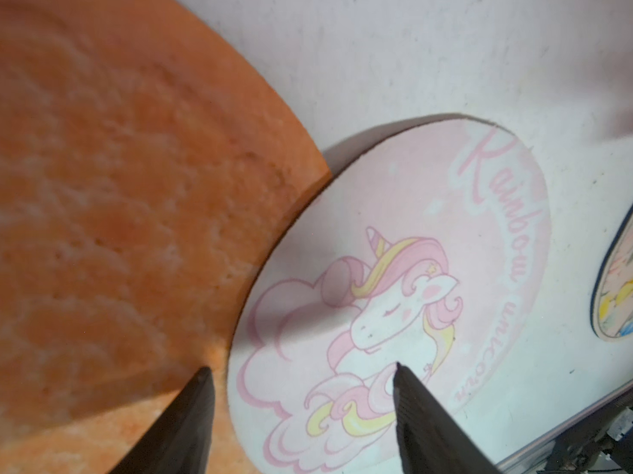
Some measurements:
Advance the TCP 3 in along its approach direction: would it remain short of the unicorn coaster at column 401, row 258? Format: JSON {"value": false}
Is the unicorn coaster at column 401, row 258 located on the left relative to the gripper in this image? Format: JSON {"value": false}
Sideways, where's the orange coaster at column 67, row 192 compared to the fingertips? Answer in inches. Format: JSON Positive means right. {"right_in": -2.1}
